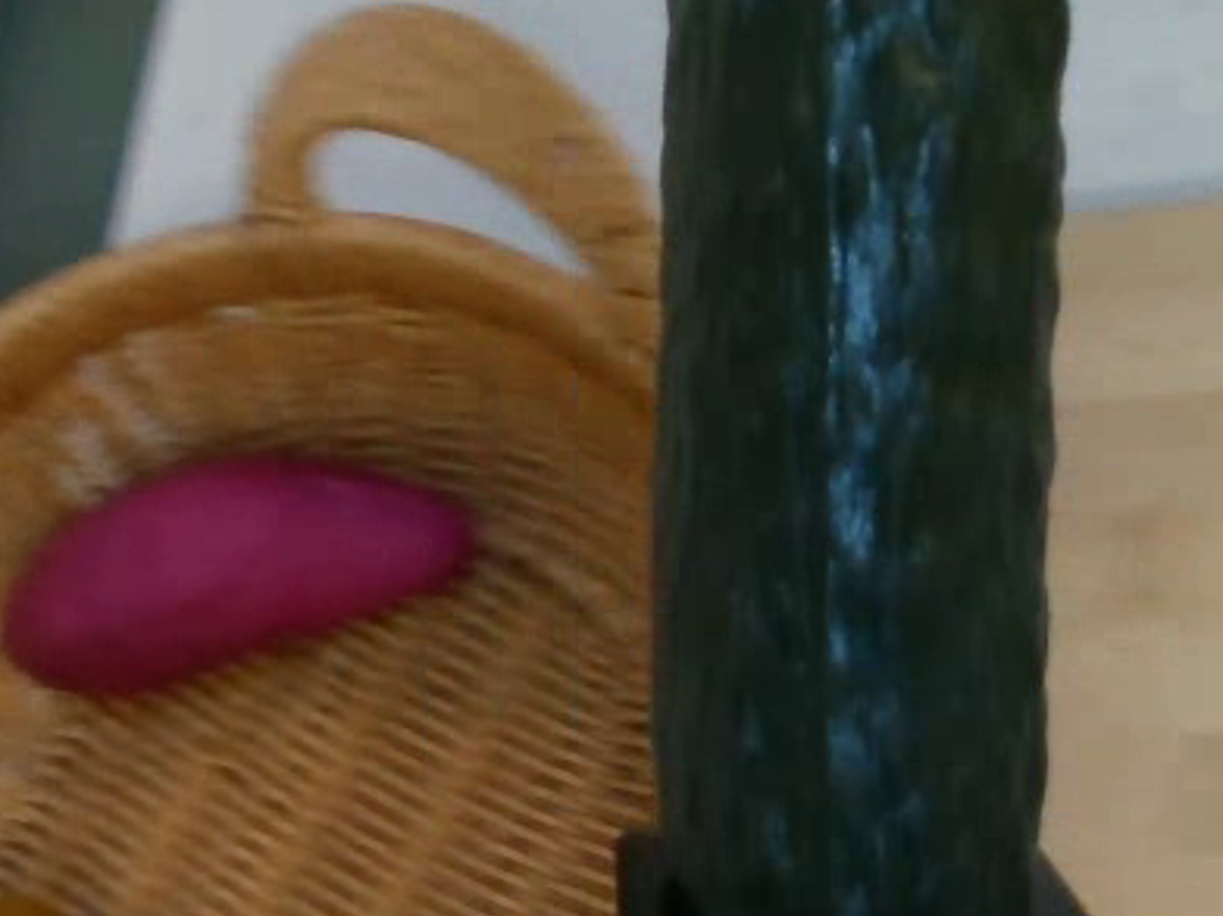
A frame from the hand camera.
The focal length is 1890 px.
What's the as-the-crow-flies distance from the cucumber at 855,486 to the basket at 258,895 in cm? Format: JSON
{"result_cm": 31.0}
What's the grasp width for the magenta sweet potato at 233,573 in cm? Format: JSON
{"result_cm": 4.4}
The magenta sweet potato at 233,573 — how long is it in cm? Format: JSON
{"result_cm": 10.7}
Which is farther out, the cucumber at 855,486 or the basket at 258,895? Format: JSON
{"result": "basket"}
